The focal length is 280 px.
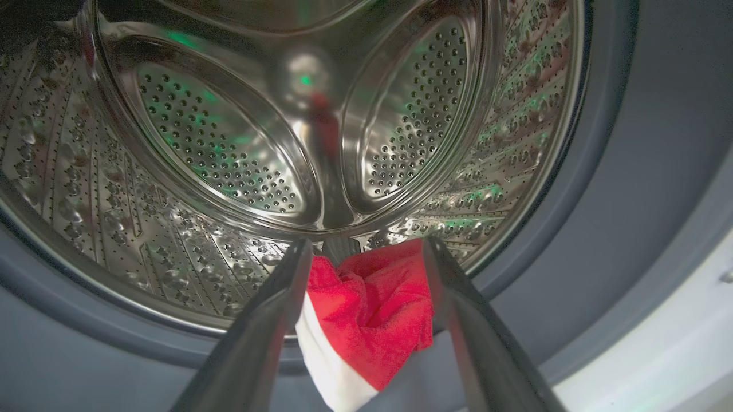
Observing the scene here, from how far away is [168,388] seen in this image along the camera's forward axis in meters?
0.163

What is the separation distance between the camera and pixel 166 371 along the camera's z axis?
17.2cm

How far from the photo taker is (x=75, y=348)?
0.494 ft

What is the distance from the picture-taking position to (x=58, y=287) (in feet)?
0.540

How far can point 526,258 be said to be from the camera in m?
0.139

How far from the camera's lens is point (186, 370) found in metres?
0.177

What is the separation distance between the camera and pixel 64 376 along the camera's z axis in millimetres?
137
